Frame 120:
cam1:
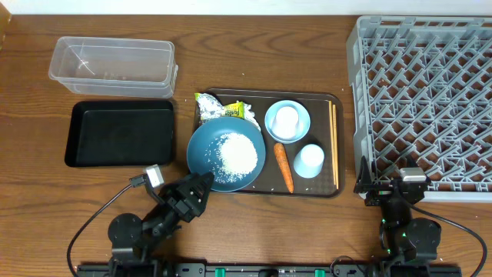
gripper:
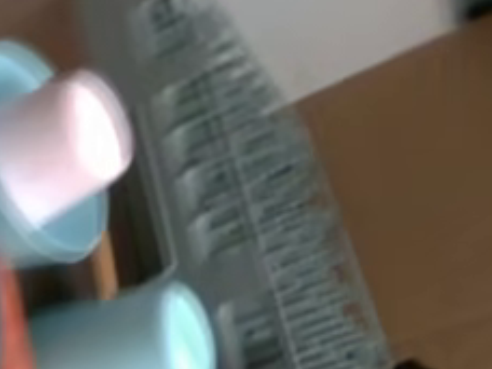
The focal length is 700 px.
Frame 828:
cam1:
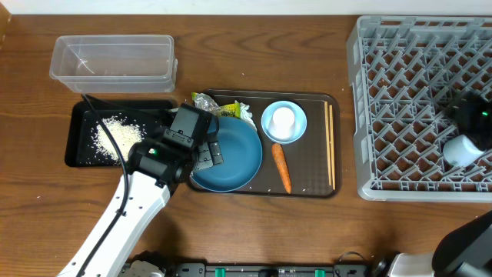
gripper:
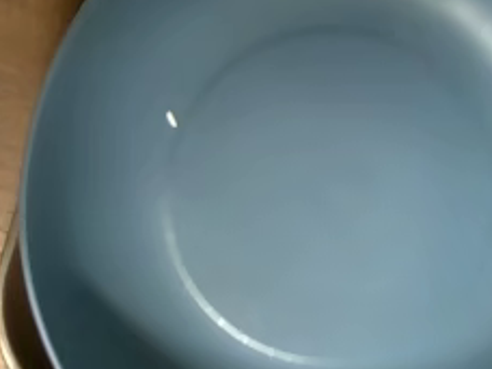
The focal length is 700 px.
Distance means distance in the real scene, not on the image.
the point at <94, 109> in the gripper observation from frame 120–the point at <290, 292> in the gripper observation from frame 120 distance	22.7 centimeters
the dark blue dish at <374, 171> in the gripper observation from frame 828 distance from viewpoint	25.1 centimeters
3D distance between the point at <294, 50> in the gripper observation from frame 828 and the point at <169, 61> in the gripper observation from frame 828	4.4 centimeters
